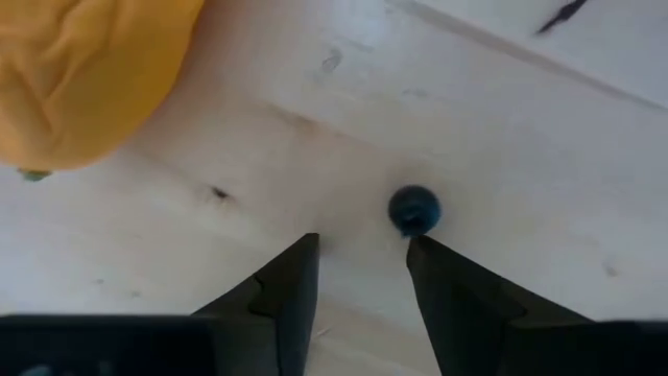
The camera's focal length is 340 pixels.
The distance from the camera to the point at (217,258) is eleven centimetres.
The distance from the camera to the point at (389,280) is eleven centimetres.
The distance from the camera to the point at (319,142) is ten centimetres.
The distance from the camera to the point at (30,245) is eleven centimetres.
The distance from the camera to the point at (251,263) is eleven centimetres.
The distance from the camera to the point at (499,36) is ten centimetres.
